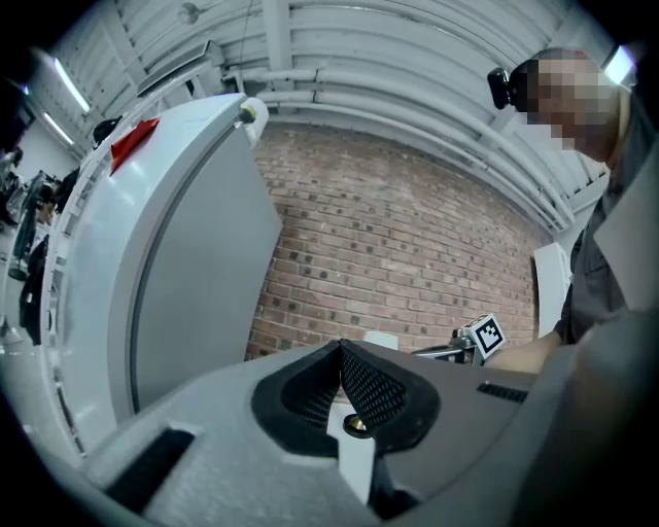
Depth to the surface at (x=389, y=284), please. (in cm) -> 74.2 centimeters or so.
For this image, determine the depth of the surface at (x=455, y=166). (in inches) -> That's 41.6 inches.
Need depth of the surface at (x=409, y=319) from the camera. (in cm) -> 70.2 centimeters, roughly.
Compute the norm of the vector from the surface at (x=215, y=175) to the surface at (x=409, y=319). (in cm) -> The distance is about 88.8 centimeters.
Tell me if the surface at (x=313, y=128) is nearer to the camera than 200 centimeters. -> yes
